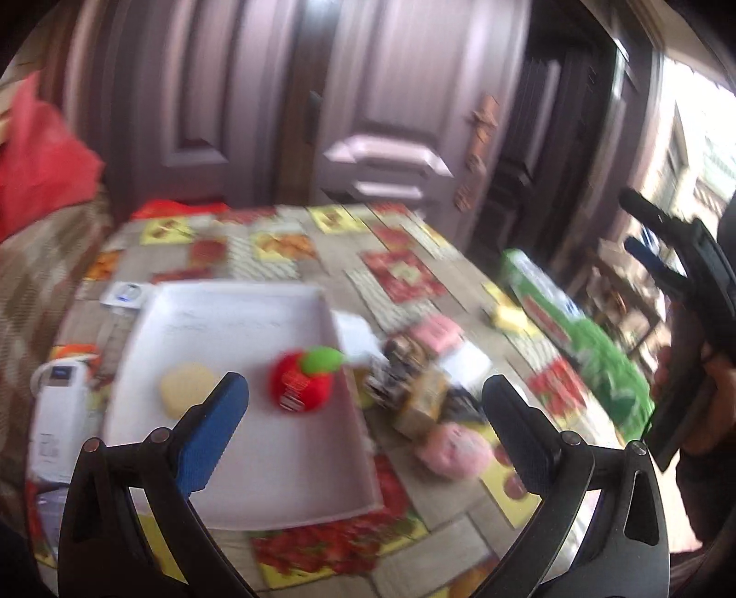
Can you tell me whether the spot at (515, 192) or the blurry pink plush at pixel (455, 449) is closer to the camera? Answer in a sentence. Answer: Out of the spot at (515, 192) and the blurry pink plush at pixel (455, 449), closest to the camera is the blurry pink plush at pixel (455, 449).
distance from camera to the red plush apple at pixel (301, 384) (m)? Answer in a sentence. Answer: The camera is separated from the red plush apple at pixel (301, 384) by 0.264 m.
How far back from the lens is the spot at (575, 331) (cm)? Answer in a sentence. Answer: Looking through the camera, the spot at (575, 331) is about 56.1 cm away.
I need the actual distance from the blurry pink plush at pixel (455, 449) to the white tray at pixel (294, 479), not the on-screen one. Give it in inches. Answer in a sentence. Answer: Measured point to point, the blurry pink plush at pixel (455, 449) and the white tray at pixel (294, 479) are 6.2 in apart.
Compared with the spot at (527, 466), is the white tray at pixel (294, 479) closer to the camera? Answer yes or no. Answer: No.
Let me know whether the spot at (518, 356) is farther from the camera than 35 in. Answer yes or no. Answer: No.
